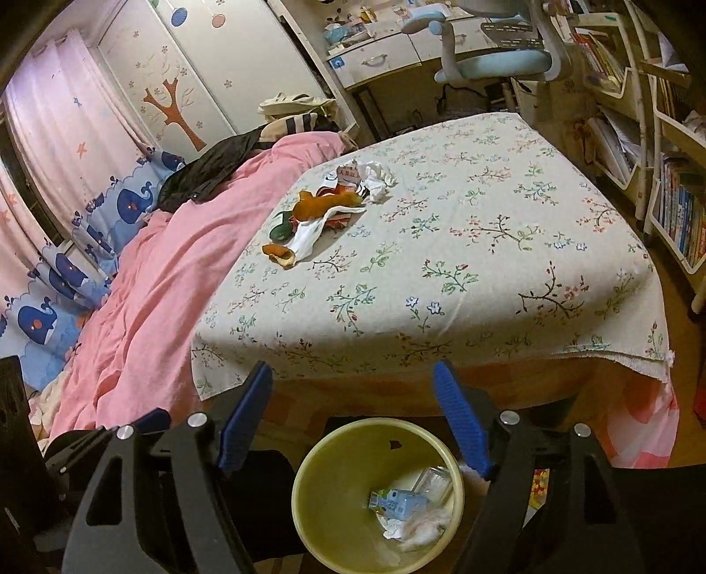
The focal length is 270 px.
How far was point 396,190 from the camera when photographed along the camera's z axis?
335 millimetres

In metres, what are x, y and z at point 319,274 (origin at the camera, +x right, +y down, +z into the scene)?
(-0.033, -0.022, 0.275)

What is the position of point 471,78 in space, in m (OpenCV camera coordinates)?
(0.341, -0.623, 0.529)

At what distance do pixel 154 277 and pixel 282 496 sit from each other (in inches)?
17.58

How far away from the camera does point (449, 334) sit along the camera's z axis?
7.15 inches

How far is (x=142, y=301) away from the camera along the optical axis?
0.36 metres

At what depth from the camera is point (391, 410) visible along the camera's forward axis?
37.5cm

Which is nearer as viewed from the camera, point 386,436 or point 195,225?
point 386,436

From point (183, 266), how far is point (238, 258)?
0.321 ft

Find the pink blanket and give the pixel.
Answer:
[176,273]

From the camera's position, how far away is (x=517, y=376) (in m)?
0.23

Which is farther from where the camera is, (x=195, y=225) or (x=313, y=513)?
(x=195, y=225)

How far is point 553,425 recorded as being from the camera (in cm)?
34.8

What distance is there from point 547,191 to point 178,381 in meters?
0.47

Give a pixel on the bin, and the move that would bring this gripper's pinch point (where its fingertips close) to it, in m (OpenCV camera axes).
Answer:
(377, 494), offset (0.045, 0.336, 0.282)

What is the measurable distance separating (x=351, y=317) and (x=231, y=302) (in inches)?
7.42

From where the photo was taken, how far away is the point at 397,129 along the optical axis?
4.783 feet

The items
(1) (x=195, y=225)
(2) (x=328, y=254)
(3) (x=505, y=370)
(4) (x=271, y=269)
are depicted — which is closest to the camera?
(3) (x=505, y=370)

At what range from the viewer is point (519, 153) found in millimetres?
270
